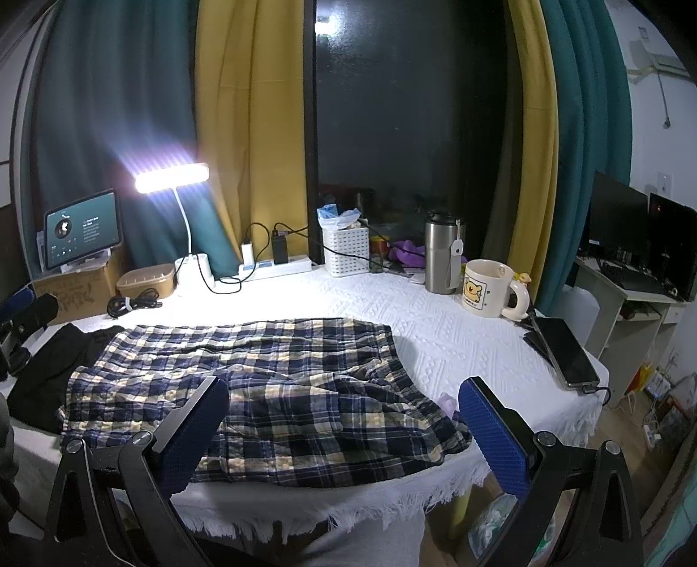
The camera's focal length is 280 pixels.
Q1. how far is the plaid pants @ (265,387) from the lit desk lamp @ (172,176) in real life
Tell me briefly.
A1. Approximately 44.5 centimeters.

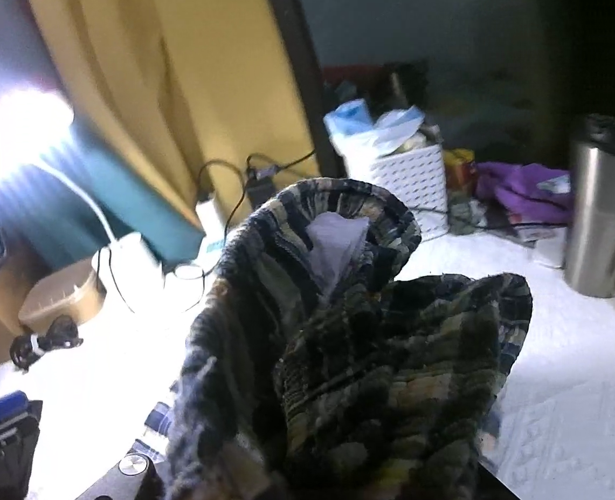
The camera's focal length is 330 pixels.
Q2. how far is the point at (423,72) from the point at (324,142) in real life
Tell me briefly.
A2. Approximately 17.8 centimeters.

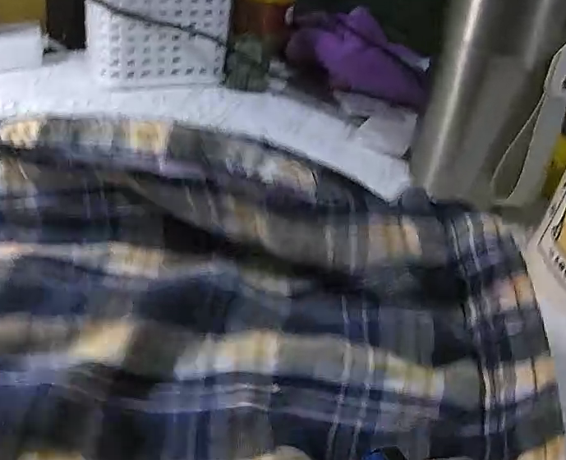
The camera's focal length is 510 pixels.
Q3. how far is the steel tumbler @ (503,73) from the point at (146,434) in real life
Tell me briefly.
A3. Approximately 23.9 centimeters.

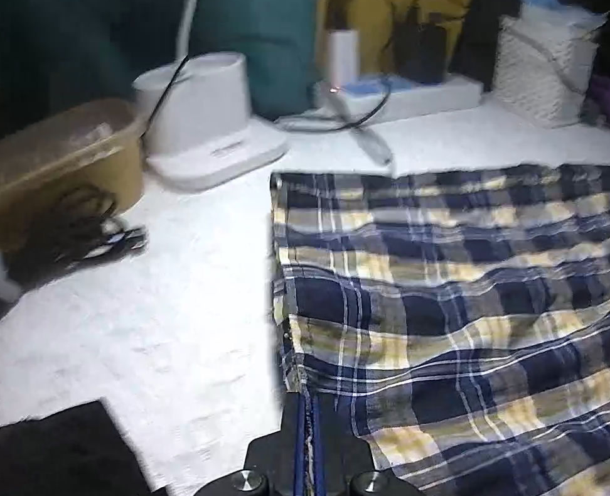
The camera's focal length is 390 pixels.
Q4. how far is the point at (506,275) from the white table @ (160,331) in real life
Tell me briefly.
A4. Approximately 16.9 centimeters.

